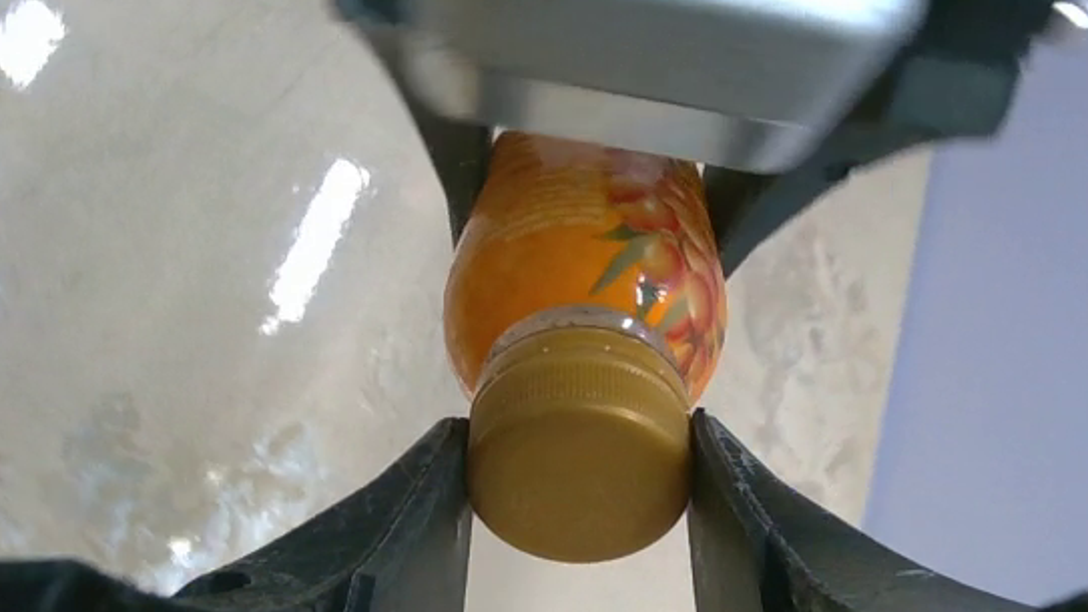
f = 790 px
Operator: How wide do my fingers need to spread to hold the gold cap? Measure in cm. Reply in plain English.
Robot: Approximately 3.5 cm.
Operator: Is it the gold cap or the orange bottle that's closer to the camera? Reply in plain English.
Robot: The gold cap is nearer the lens.
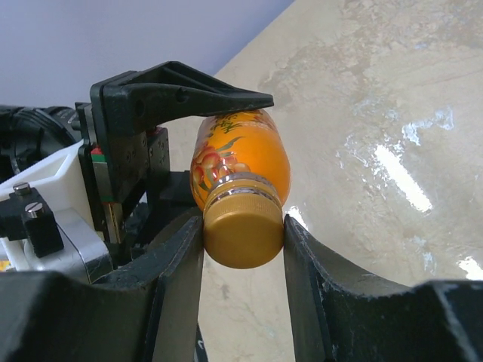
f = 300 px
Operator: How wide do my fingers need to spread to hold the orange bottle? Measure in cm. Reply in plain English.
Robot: Approximately 5.7 cm.
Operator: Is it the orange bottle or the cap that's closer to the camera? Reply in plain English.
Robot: The cap is nearer the lens.
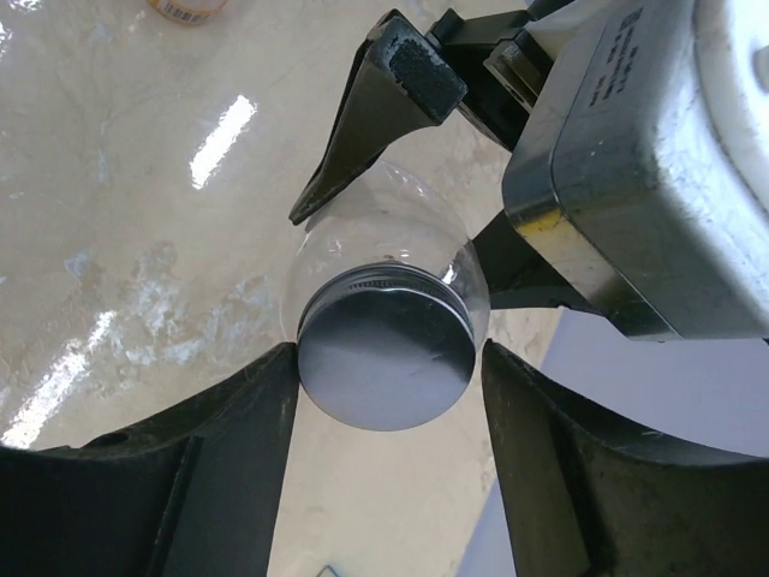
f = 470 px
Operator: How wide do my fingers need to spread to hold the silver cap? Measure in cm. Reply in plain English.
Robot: Approximately 5.1 cm.
